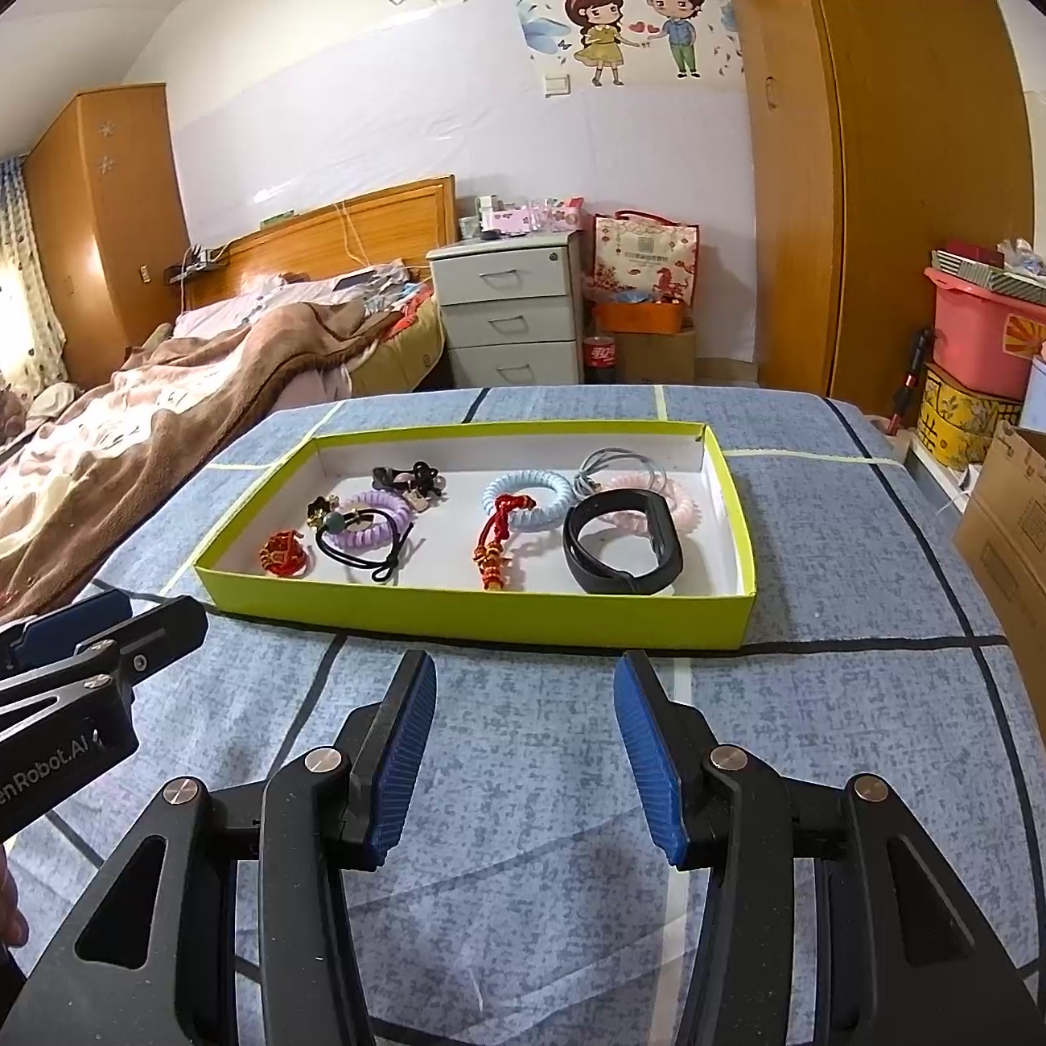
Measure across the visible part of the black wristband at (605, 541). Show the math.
Physical span ~ 5.4 cm
Edges: (563, 541), (679, 541)
Apparent span = 679 - 563 = 116 px
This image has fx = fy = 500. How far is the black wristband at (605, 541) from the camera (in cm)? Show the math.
Distance = focal length * physical span / apparent span = 500 * 5.4 / 116 = 23.3 cm
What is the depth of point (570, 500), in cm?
27.9
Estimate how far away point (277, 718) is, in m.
0.19
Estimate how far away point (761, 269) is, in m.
1.32
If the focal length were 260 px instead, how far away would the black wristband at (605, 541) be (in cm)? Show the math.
Distance = focal length * physical span / apparent span = 260 * 5.4 / 116 = 12.1 cm
